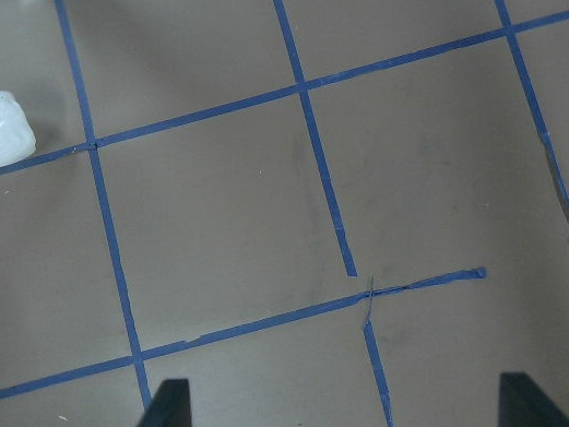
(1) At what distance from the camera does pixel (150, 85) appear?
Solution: Pixel (150, 85) is at a depth of 57.1 centimeters.
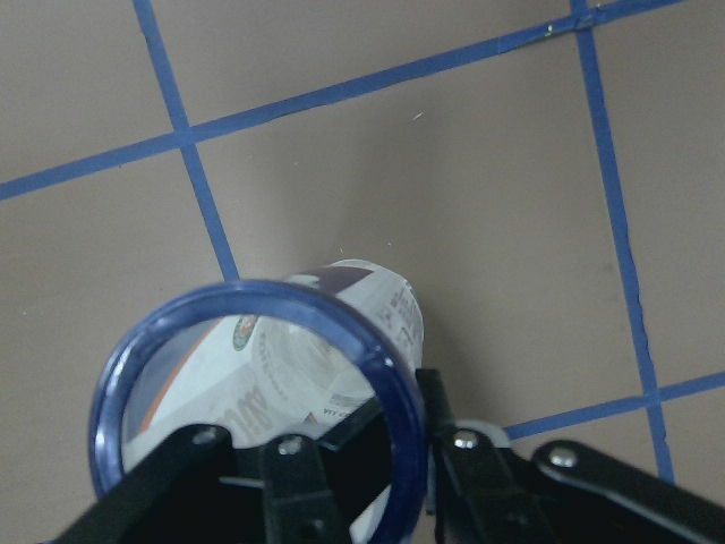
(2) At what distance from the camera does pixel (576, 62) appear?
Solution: Pixel (576, 62) is at a depth of 30.9 centimeters.
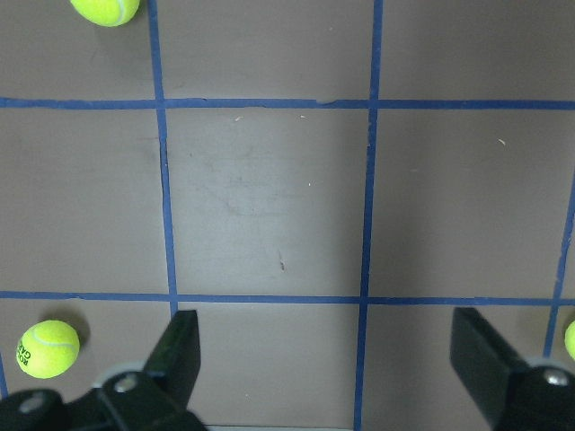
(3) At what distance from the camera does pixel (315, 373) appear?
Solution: Pixel (315, 373) is at a depth of 55.6 centimeters.
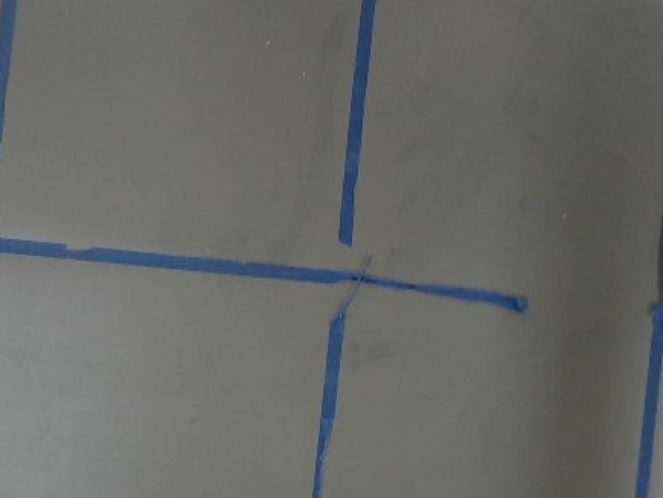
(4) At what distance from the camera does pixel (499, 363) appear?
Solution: Pixel (499, 363) is at a depth of 51.3 centimeters.
